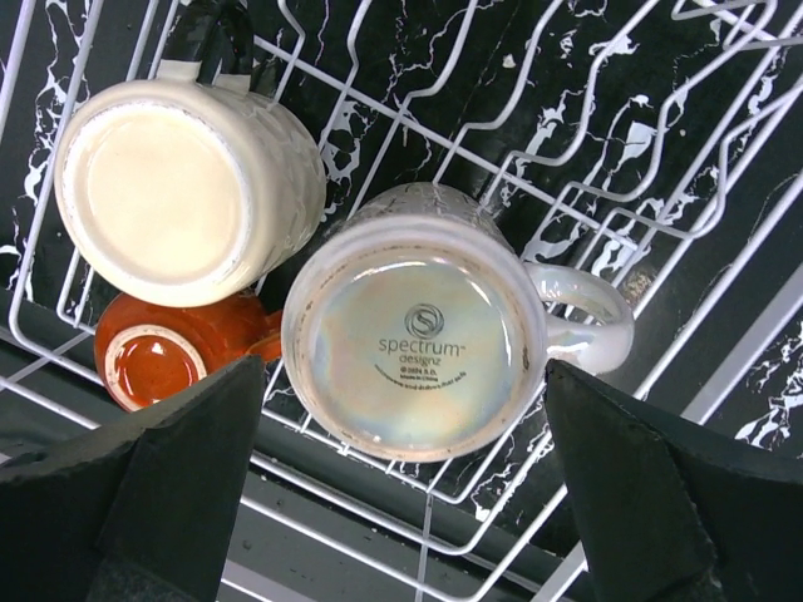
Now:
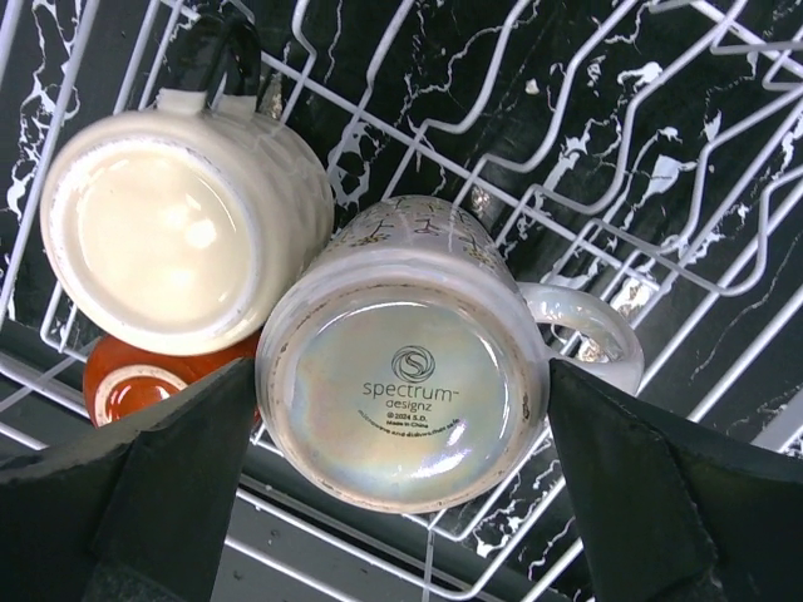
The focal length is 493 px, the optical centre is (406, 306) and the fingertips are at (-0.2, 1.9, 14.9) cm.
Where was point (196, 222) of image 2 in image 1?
[193, 179]
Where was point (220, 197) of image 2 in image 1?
[214, 155]
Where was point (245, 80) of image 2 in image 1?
[239, 60]
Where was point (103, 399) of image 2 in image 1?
[112, 358]
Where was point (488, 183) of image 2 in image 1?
[471, 152]
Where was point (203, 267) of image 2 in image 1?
[201, 222]
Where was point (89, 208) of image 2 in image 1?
[97, 168]
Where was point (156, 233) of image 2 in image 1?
[157, 191]
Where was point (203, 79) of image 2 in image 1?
[199, 52]
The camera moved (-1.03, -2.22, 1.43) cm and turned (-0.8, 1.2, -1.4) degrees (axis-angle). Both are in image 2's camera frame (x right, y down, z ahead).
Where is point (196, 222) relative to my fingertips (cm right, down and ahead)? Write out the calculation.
Match in image 1: (193, 179)
Lens distortion: small
Corrected for the turn = (193, 179) rotated by (0.8, -1.2, 1.4) degrees = (183, 165)
Disparity in y = 165 − 222 = -57 px
Pixels from centre = 165 − 306 = -141 px
Depth = (focal length × move down − pixels from centre × move ahead) ÷ disparity = (493 × (-2.22) − (-141) × 1.43) ÷ (-57) = (-1094.46 − (-201.63)) ÷ (-57) = -892.83 ÷ (-57) = 15.7 cm
Right of the camera = (x − centre x) × depth ÷ focal length = (196 − 406) × 15.7 ÷ 493 = -6.7 cm
Down from the camera = (y − centre y) × depth ÷ focal length = (222 − 306) × 15.7 ÷ 493 = -2.7 cm
From the fingertips = (right, down, depth) − fingertips = (-6.7, -2.7, 15.7) − (-0.2, 1.9, 14.9) = (-6.5, -4.6, 0.8) cm
Would the fingertips close on that exact spot? no
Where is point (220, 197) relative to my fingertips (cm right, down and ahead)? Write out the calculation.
Match in image 1: (214, 155)
Lens distortion: small
Corrected for the turn = (214, 155) rotated by (0.8, -1.2, 1.4) degrees = (205, 141)
Disparity in y = 141 − 197 = -56 px
Pixels from centre = 141 − 306 = -165 px
Depth = (focal length × move down − pixels from centre × move ahead) ÷ disparity = (493 × (-2.22) − (-165) × 1.43) ÷ (-56) = (-1094.46 − (-235.95)) ÷ (-56) = -858.51 ÷ (-56) = 15.3 cm
Right of the camera = (x − centre x) × depth ÷ focal length = (220 − 406) × 15.3 ÷ 493 = -5.8 cm
Down from the camera = (y − centre y) × depth ÷ focal length = (197 − 306) × 15.3 ÷ 493 = -3.4 cm
From the fingertips = (right, down, depth) − fingertips = (-5.8, -3.4, 15.3) − (-0.2, 1.9, 14.9) = (-5.6, -5.3, 0.4) cm
Would the fingertips close on that exact spot? no
